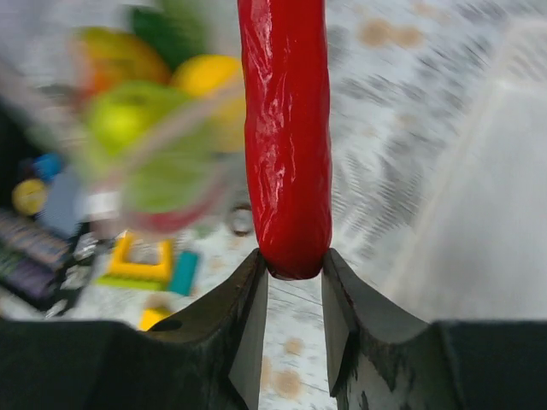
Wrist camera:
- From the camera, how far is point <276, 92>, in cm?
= 11.3
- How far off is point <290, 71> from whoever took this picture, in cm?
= 11.0
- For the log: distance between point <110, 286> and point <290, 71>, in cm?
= 46.7
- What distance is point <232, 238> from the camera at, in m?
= 0.445
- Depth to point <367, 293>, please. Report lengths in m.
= 0.093
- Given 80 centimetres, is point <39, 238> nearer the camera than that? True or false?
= True
